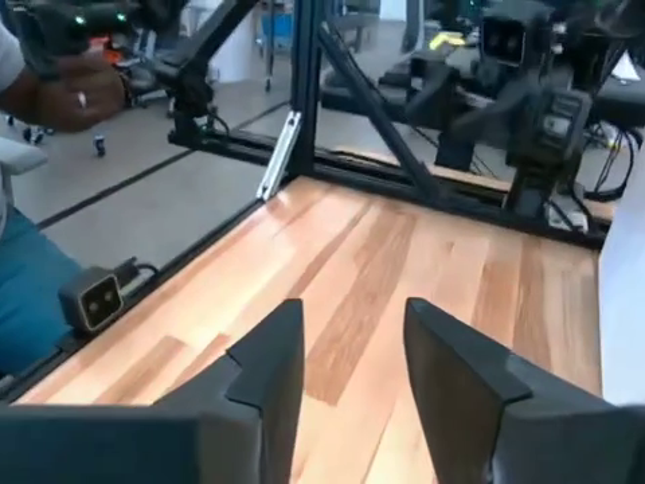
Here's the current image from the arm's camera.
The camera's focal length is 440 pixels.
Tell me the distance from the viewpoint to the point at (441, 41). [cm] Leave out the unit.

46.2

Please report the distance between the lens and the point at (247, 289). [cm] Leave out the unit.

48.4

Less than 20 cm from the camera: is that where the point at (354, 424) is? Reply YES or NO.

NO

